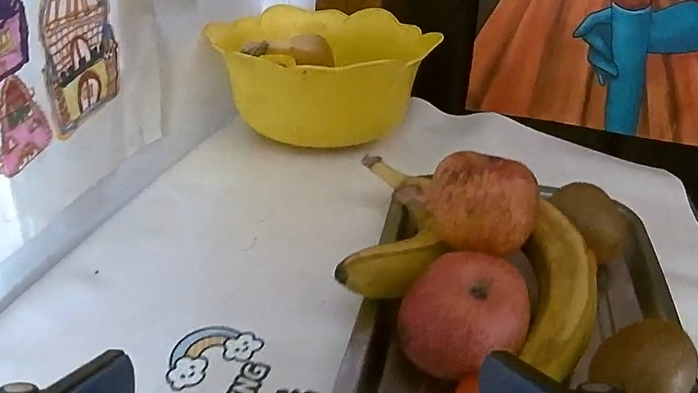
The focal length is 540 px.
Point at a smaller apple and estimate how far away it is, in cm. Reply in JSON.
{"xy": [467, 309], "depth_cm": 25.5}
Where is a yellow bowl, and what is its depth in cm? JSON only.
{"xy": [354, 101], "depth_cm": 44.6}
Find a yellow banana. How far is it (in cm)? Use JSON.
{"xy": [382, 272], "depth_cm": 29.6}
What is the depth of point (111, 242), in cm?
37.7
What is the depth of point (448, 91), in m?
0.835
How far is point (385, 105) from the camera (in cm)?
46.5
